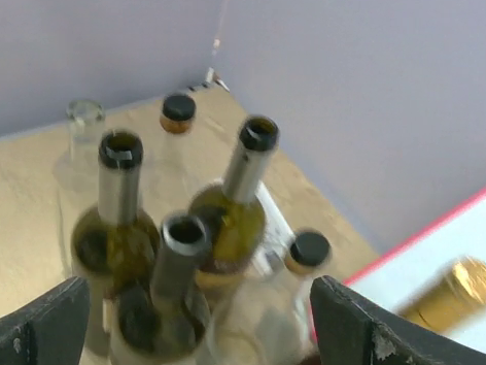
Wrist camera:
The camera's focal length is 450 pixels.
Compared with the dark bottle at column 224, row 203, the black cap at column 122, row 143 sits to the left in the photo.
the on-screen vertical direction for getting the wine bottle at column 159, row 330 to the black cap at column 122, row 143 is up
The move from the dark bottle at column 224, row 203 to the wine bottle at column 159, row 330 in camera left/right, up/down and forward/back is 49 mm left, 94 mm down and 58 mm back.
